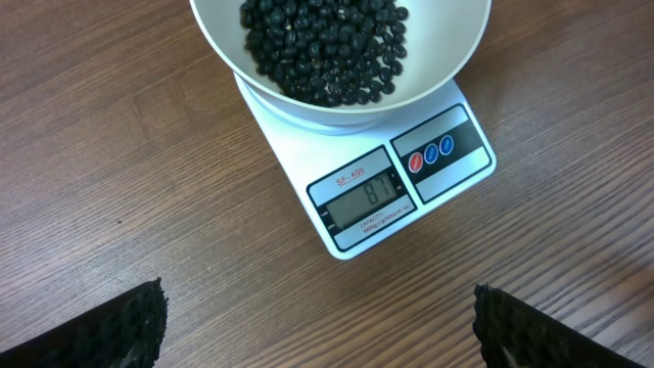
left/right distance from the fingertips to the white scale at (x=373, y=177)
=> 3.4 centimeters to the right.
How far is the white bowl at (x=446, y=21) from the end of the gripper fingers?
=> 20.4 centimeters.
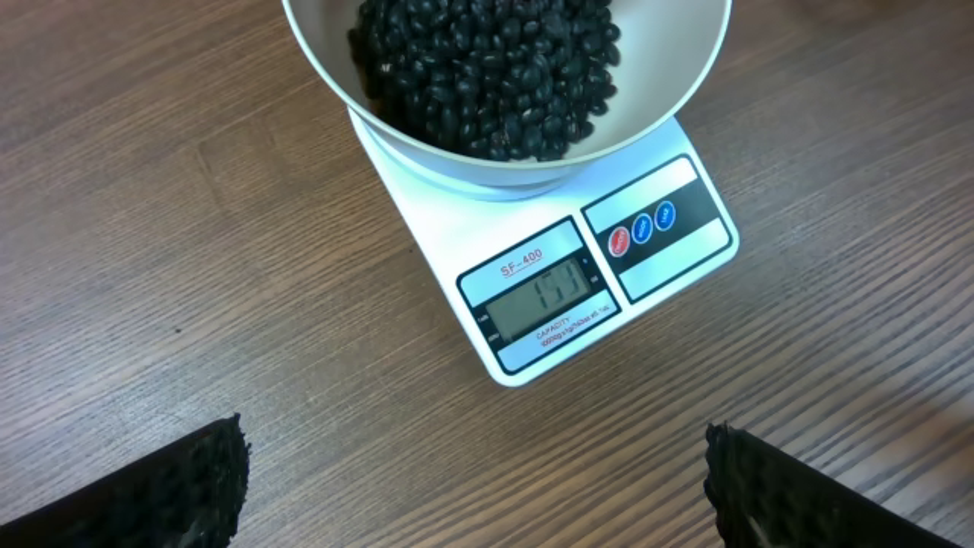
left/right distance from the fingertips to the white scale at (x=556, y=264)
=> 3.4 centimeters to the right.
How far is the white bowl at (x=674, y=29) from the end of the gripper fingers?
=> 19.8 centimeters.
